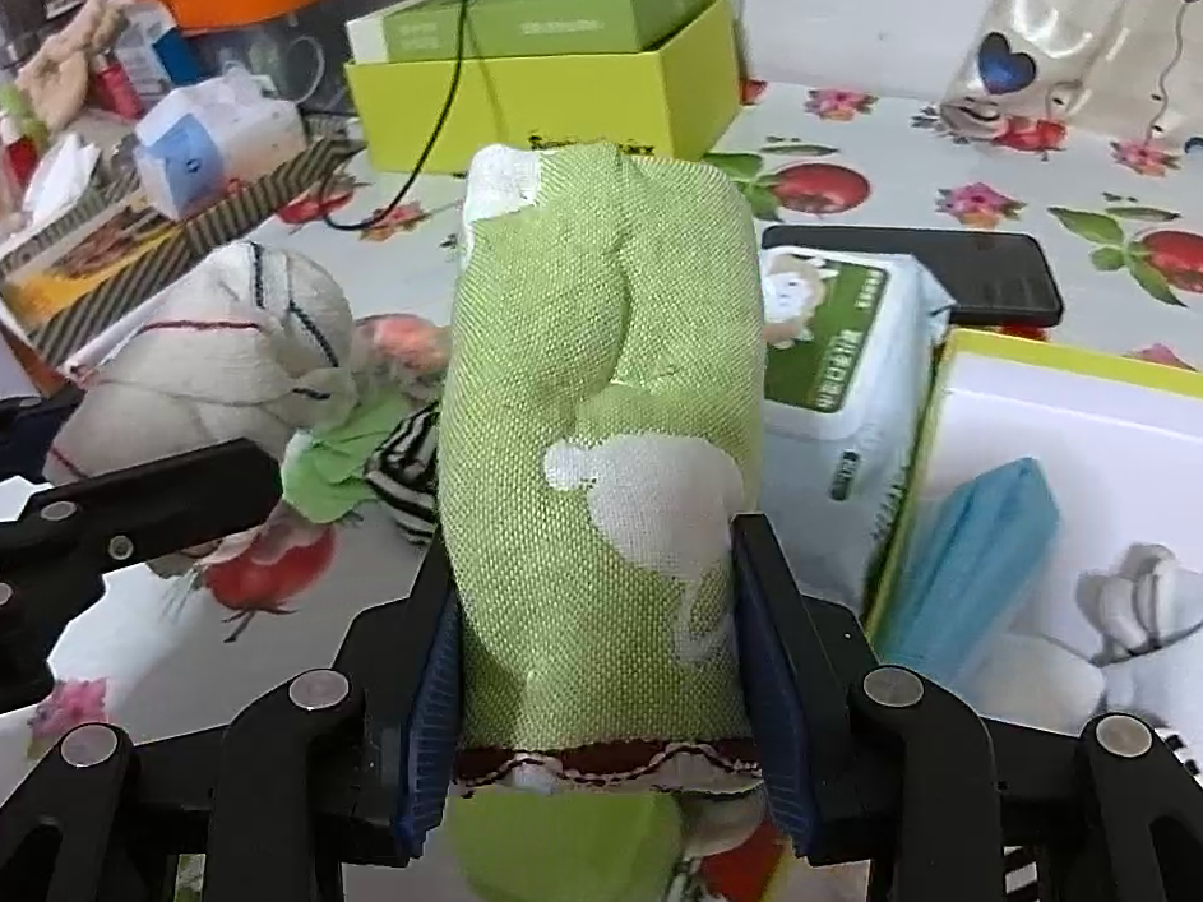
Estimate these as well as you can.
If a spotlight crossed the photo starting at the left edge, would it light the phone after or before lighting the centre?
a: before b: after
b

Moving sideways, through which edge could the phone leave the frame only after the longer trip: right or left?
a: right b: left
b

